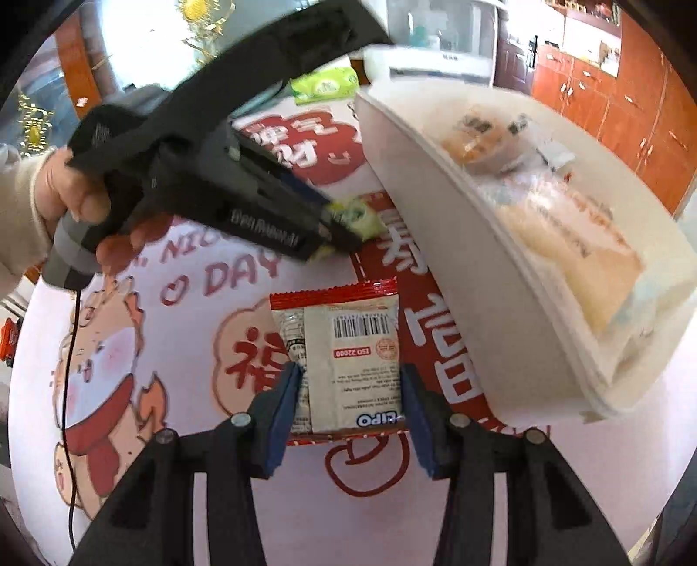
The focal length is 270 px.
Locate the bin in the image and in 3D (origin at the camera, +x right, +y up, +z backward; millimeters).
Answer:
[458, 270], at (61, 16, -140)

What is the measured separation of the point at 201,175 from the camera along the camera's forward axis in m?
0.081

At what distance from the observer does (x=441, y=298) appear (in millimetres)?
179

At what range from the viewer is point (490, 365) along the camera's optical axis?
0.127 metres

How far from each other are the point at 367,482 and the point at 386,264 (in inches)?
5.90

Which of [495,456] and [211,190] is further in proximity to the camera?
[211,190]

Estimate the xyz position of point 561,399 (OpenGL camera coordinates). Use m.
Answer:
(0.080, -0.038, -0.072)

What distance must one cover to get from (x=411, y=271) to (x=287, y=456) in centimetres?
15.1

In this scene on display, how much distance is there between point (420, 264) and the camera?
0.196 m

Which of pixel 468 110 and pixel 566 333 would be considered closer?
pixel 566 333

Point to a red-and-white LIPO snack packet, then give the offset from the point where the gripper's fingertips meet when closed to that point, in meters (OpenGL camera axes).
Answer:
(343, 361), offset (-0.004, 0.008, 0.008)

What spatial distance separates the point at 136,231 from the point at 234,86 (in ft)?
0.317

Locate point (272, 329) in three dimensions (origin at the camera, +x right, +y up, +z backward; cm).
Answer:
(-5.2, -2.1, -17.7)

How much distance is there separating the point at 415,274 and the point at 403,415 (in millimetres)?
110

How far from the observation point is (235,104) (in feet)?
0.243

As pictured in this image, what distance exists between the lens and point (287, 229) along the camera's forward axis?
0.115 meters

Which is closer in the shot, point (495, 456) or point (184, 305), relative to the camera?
point (495, 456)

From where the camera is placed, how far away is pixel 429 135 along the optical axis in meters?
0.281

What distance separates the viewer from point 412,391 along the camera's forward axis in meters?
0.099
